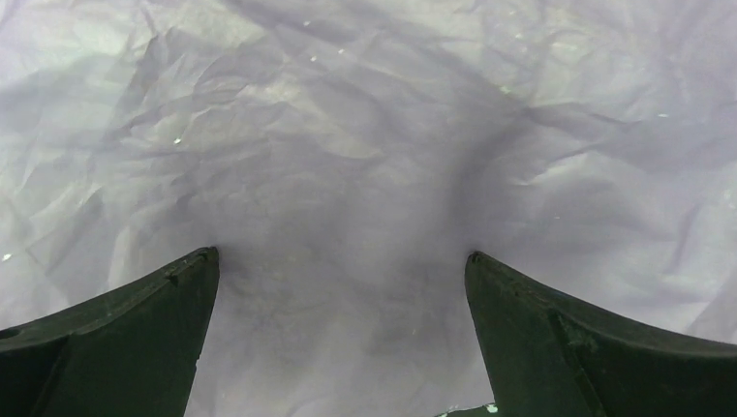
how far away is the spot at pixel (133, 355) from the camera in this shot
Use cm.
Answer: The spot at pixel (133, 355) sits about 8.9 cm away.
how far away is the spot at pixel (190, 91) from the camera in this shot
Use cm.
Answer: The spot at pixel (190, 91) sits about 12.7 cm away.
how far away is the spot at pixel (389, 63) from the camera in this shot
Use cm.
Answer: The spot at pixel (389, 63) sits about 11.8 cm away.
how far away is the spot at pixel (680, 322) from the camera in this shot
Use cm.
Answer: The spot at pixel (680, 322) sits about 16.1 cm away.
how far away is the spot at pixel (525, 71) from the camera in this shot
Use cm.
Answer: The spot at pixel (525, 71) sits about 11.8 cm away.
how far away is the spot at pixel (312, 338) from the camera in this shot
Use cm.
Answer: The spot at pixel (312, 338) sits about 17.3 cm away.
